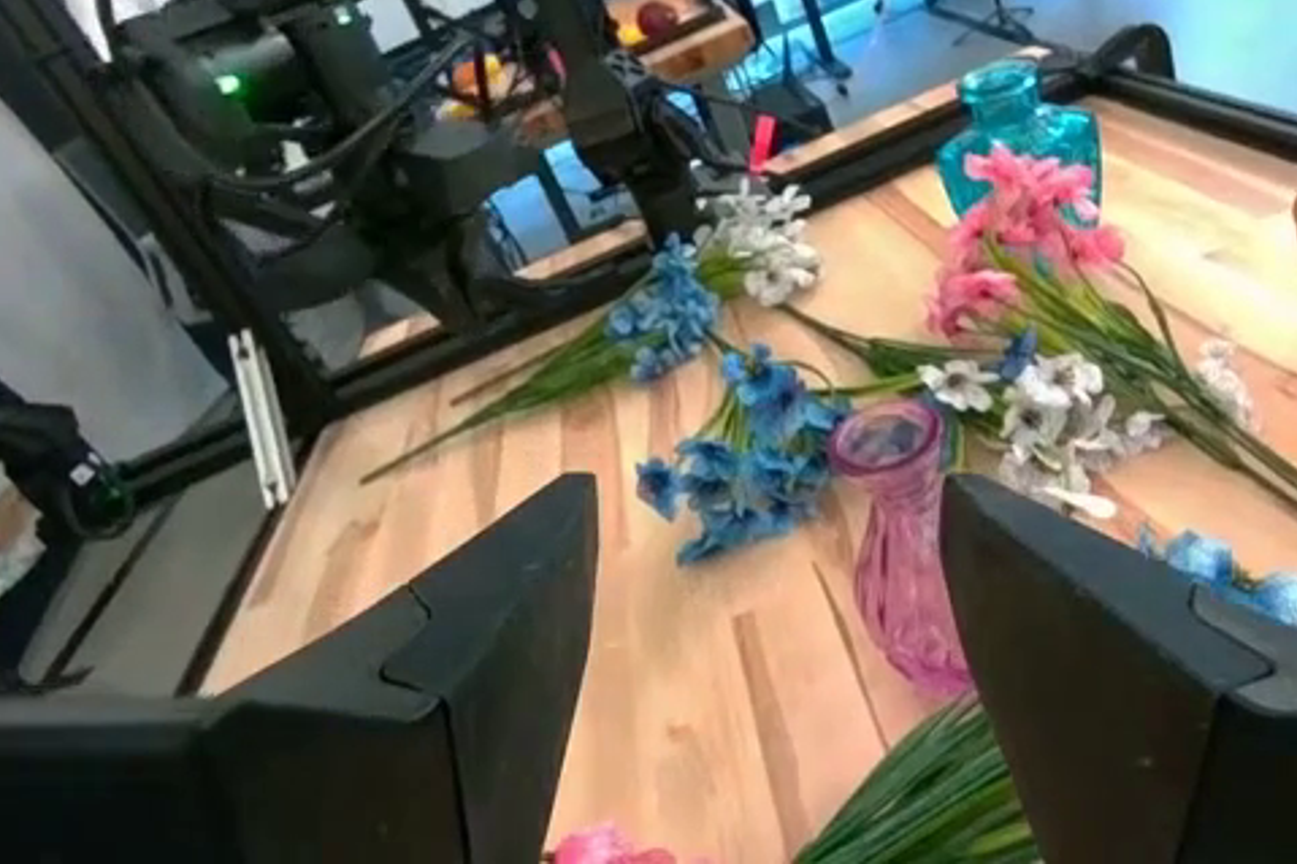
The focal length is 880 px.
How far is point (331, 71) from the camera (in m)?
0.444
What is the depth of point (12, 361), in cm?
299.0
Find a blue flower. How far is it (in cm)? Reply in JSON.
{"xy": [653, 475], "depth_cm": 42.1}
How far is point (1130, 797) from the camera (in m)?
0.069
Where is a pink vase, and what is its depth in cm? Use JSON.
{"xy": [889, 434], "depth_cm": 28.9}
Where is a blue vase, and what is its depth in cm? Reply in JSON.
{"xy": [1041, 131], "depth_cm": 48.0}
